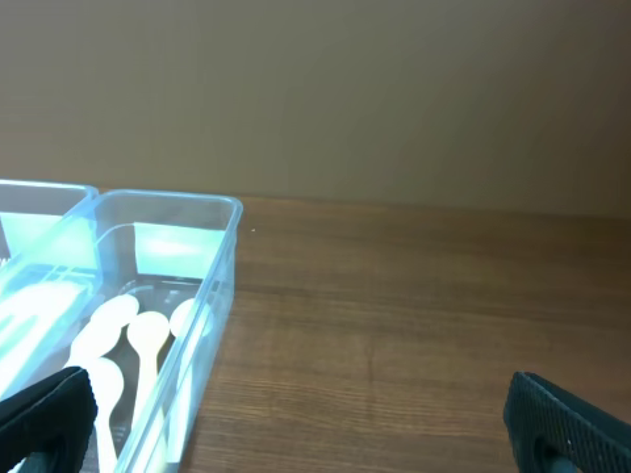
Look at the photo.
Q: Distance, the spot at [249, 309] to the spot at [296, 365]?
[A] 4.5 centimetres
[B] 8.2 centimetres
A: B
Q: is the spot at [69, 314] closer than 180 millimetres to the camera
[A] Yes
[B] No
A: B
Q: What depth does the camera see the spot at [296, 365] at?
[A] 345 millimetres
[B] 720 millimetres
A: A
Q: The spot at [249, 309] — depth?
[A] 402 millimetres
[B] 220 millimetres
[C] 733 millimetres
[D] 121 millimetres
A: A
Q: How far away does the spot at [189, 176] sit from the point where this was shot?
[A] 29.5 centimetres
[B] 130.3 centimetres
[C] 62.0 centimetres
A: C
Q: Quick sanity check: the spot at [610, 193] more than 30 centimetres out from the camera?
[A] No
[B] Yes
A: B
